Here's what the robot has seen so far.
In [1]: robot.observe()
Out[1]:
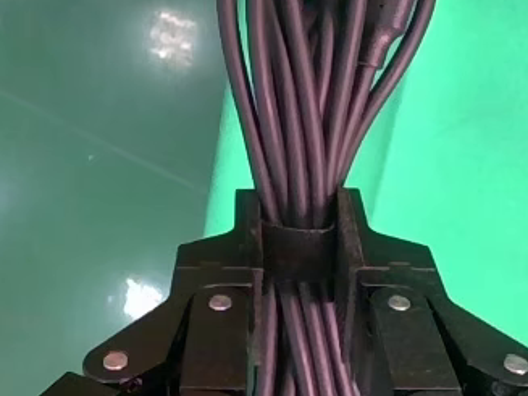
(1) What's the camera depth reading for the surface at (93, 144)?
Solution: 21.3 in
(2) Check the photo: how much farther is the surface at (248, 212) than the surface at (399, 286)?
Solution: 1.2 in
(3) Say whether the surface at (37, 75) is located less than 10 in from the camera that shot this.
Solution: No
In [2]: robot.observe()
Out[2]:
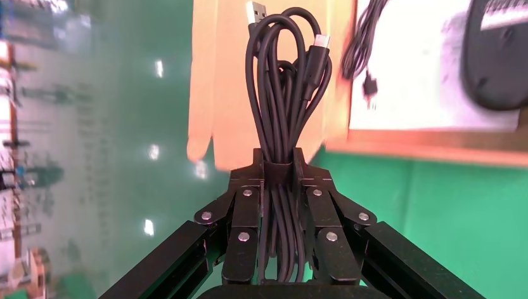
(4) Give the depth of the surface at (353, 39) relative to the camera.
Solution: 12.0 in
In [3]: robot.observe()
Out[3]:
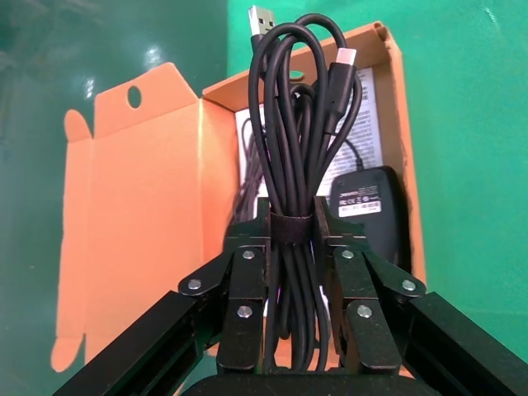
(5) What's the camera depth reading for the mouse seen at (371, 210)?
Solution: 9.7 in
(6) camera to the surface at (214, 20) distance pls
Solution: 15.4 in
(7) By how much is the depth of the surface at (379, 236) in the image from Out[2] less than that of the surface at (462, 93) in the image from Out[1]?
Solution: 11.3 in
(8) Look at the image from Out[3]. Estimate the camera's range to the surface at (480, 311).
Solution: 9.0 in
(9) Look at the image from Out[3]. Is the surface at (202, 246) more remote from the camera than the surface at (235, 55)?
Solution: No
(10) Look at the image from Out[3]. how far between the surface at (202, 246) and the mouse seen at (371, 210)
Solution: 5.9 in
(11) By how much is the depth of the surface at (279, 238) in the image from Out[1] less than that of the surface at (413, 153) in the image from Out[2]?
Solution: 4.6 in
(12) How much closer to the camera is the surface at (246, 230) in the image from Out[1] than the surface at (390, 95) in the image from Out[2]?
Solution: 5.4 in
